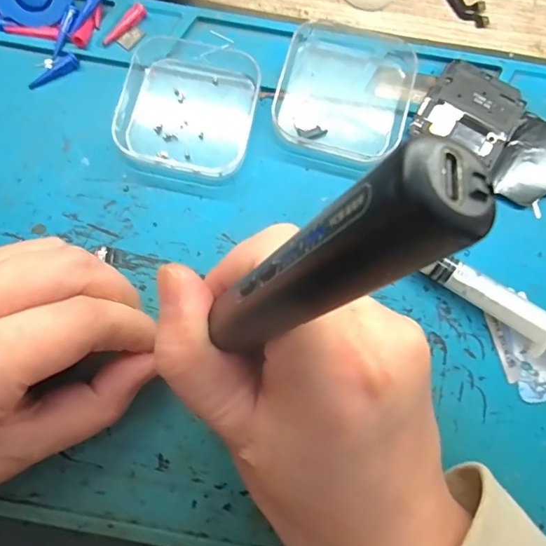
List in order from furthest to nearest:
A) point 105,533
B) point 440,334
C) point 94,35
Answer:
1. point 94,35
2. point 440,334
3. point 105,533

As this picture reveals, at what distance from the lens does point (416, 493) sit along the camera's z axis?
146 mm

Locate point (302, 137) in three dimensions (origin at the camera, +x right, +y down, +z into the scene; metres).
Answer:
(0.015, -0.067, 0.230)

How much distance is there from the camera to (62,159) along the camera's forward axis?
22.5cm

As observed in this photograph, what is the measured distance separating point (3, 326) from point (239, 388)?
7.6cm

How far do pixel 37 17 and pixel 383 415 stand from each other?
0.814ft

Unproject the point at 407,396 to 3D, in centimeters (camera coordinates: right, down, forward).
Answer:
(3.7, 3.4, 13.2)

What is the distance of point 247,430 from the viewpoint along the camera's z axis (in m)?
0.144

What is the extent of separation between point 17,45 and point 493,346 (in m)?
0.273

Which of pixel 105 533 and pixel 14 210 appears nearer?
pixel 105 533

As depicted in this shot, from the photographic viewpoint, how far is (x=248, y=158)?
0.743ft

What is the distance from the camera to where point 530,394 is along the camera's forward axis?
20.9 centimetres

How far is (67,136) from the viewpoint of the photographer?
0.229 m

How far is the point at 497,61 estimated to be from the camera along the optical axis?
0.785 feet

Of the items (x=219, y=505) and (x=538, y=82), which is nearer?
(x=219, y=505)

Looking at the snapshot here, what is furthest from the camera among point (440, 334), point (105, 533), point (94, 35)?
point (94, 35)

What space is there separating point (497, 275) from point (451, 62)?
111mm

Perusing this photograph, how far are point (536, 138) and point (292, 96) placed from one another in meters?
0.122

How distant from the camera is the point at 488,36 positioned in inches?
9.97

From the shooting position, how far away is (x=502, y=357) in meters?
0.213

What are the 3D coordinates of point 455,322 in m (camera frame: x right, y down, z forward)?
(0.082, 0.022, 0.215)

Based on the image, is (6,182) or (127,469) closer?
(127,469)

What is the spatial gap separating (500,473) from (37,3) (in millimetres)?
308
